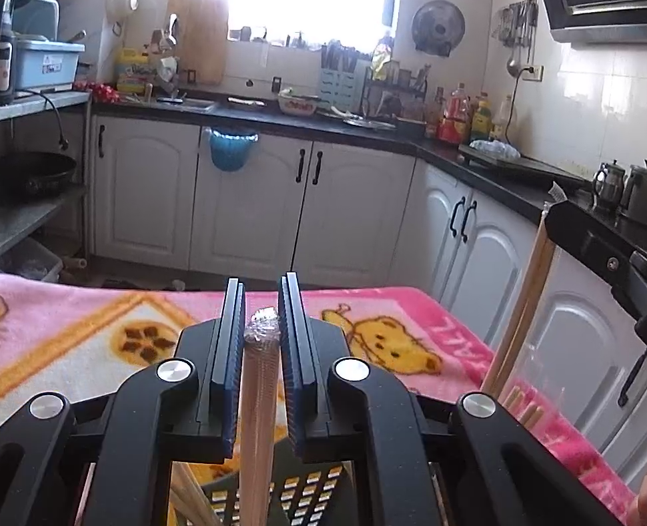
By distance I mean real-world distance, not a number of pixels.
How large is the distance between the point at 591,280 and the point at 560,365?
182 mm

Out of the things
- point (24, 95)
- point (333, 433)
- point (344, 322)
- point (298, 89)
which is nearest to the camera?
point (333, 433)

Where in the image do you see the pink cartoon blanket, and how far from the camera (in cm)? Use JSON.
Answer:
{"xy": [1, 358], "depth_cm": 35.6}

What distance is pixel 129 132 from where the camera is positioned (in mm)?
1321

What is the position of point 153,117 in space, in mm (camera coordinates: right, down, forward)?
(-603, -514, 1312)

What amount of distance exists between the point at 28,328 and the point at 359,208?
131.2 centimetres

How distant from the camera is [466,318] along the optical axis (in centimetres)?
113.6

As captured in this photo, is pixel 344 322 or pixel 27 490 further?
pixel 344 322

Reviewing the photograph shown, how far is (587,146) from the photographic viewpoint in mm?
1277

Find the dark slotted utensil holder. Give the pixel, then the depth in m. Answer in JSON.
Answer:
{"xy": [309, 495], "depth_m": 0.243}

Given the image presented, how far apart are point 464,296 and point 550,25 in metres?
1.134

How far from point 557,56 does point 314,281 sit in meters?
1.429

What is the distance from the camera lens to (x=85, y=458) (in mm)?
63

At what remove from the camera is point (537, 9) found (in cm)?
145.4

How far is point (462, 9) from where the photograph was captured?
178.4cm

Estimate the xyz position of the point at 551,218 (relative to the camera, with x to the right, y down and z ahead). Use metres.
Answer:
(0.100, -0.015, 0.159)

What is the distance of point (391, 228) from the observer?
164.8cm

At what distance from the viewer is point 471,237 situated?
1.152 meters

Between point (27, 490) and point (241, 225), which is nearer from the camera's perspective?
point (27, 490)
